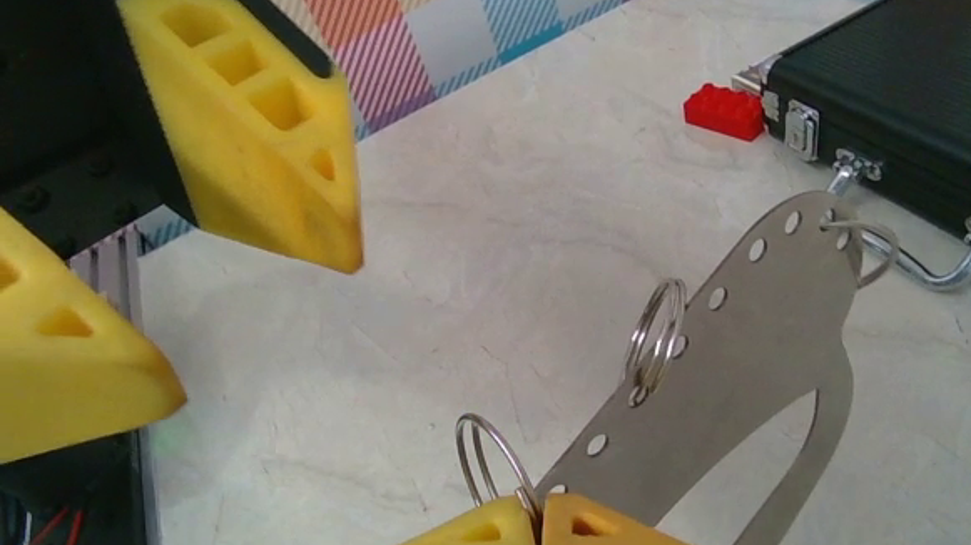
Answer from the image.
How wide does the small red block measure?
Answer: 0.035 m
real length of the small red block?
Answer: 0.064 m
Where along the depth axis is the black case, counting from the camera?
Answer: 0.394 m
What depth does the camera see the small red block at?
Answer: 0.513 m
